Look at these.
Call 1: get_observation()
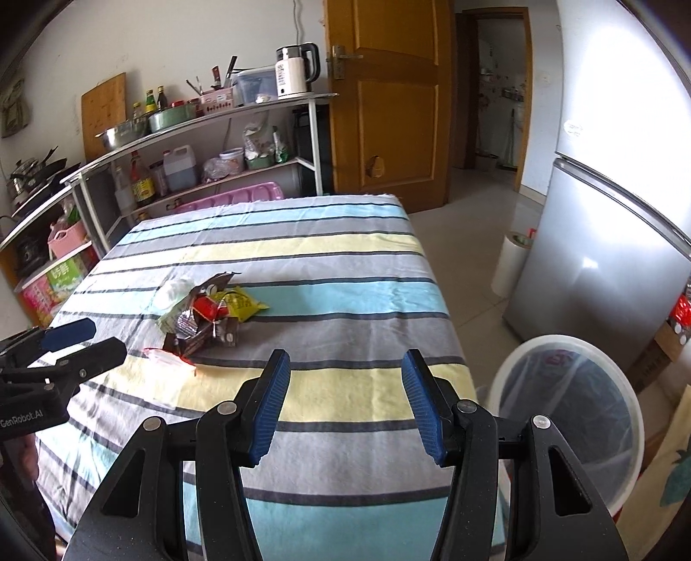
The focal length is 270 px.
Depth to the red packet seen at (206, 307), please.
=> about 217 mm
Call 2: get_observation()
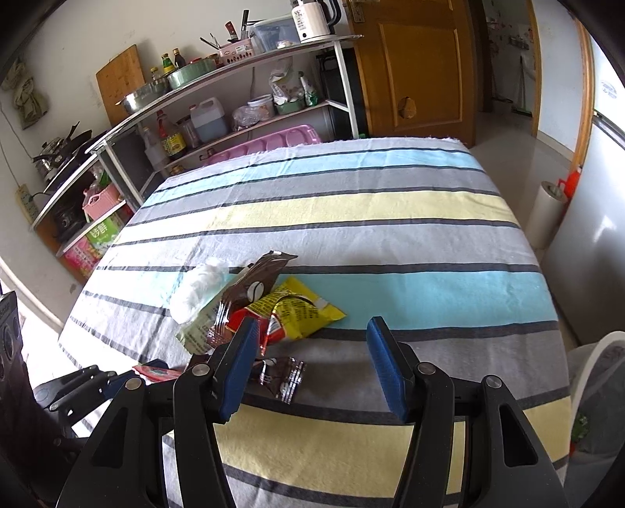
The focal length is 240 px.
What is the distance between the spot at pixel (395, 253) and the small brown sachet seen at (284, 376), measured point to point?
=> about 119 mm
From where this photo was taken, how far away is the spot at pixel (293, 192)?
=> about 267 mm
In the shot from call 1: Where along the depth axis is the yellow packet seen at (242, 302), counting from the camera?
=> about 235 mm
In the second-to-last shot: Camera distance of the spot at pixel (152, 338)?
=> about 221 mm
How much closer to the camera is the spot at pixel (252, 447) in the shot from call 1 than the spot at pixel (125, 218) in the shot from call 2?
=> 882 mm
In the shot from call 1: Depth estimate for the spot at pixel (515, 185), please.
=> about 2019 mm
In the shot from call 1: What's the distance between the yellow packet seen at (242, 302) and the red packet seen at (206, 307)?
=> about 34 mm
